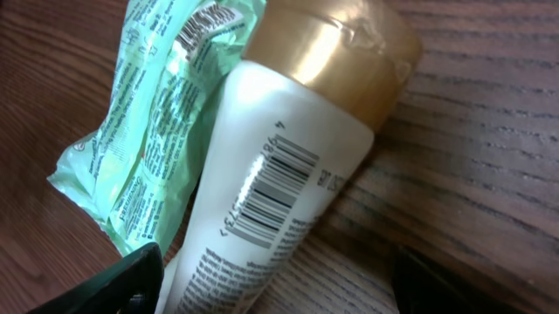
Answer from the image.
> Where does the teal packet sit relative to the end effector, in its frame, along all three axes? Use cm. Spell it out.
left by six centimetres, up by two centimetres, forward by three centimetres
